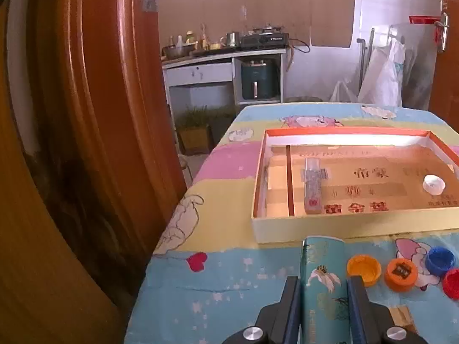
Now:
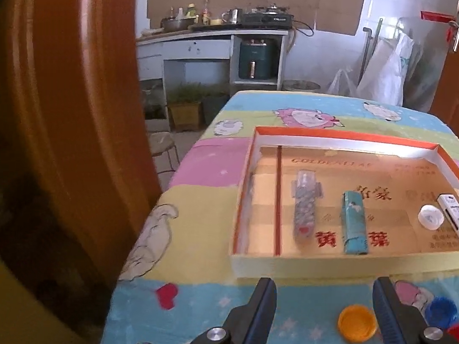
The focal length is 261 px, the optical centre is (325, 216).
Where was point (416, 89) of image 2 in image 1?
[413, 92]
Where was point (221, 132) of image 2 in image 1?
[235, 139]
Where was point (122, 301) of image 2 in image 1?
[156, 271]
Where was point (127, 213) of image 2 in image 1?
[159, 201]
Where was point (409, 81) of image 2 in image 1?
[407, 85]
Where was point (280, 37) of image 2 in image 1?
[278, 56]
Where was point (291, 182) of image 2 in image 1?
[300, 170]
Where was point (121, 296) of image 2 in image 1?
[155, 267]
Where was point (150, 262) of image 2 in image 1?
[181, 238]
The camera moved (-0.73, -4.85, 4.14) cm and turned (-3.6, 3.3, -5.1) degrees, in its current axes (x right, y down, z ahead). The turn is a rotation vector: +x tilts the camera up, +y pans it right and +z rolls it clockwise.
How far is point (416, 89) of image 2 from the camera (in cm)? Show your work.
Match in image 1: (413, 92)
Lens distortion: too large to triangulate
Estimated depth ≈ 150.7 cm
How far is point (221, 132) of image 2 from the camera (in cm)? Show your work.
Match in image 1: (235, 139)
Lens distortion: too large to triangulate
Estimated depth ≈ 39.0 cm
